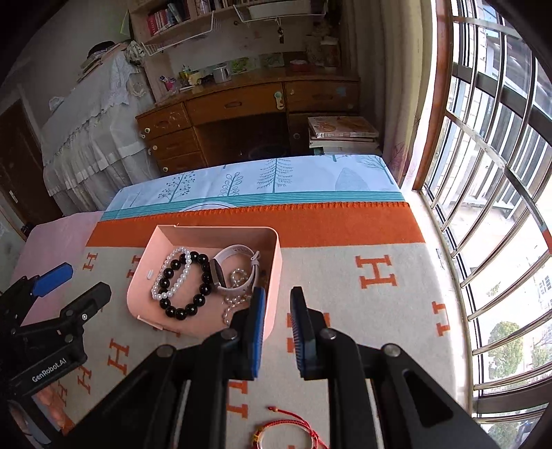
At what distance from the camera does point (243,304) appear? 23.1 cm
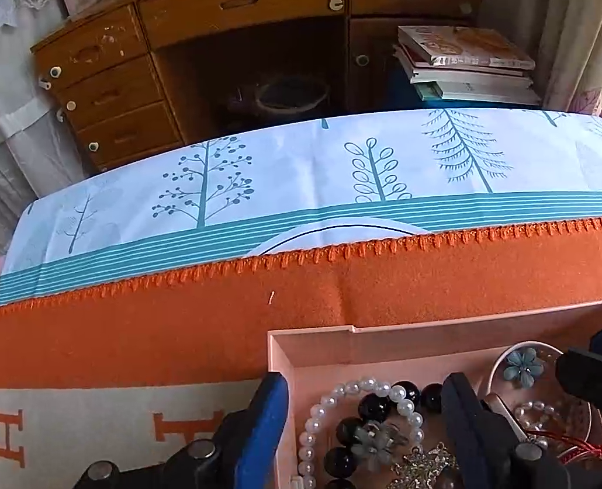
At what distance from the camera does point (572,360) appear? 10.1 cm
